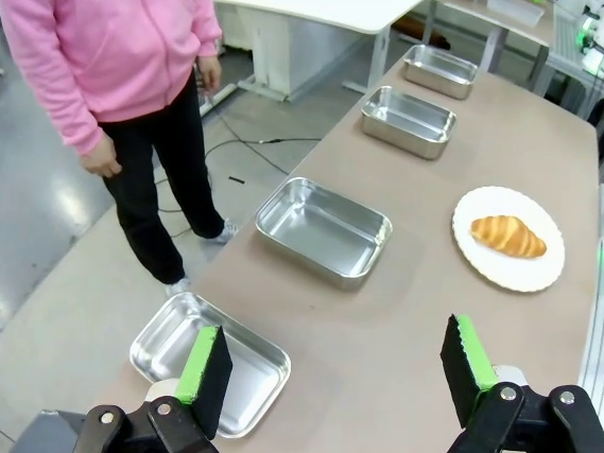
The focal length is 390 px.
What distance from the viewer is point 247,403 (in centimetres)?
45.6

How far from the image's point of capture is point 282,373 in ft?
1.513

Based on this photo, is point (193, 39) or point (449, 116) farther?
point (193, 39)

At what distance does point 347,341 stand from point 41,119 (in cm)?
283.2

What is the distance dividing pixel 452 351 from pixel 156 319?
43.0cm

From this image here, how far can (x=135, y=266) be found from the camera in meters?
1.632

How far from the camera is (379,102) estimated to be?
0.804m

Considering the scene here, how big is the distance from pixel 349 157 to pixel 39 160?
2233 mm

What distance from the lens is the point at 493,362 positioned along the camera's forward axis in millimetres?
486

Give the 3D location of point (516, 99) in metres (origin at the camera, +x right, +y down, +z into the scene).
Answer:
(0.579, -0.346, 0.893)

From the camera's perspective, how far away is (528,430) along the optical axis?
82 mm

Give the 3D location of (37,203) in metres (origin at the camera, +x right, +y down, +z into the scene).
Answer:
(-1.516, -0.137, 1.846)

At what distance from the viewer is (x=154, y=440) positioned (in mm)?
88

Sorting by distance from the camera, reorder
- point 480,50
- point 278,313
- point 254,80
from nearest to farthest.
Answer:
point 278,313, point 254,80, point 480,50

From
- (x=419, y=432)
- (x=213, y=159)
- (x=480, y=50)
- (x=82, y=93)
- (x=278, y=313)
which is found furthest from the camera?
(x=480, y=50)

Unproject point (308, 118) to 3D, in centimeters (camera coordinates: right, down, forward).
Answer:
(3.7, -64.2, 222.7)

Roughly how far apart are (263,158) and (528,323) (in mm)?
1681

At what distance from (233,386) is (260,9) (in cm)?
125.6

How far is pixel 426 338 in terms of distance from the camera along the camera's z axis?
1.680 feet

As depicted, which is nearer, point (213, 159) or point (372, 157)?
point (372, 157)

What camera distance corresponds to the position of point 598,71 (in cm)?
119.4

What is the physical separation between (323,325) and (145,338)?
0.793 ft

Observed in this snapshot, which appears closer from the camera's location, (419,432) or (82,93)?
(419,432)
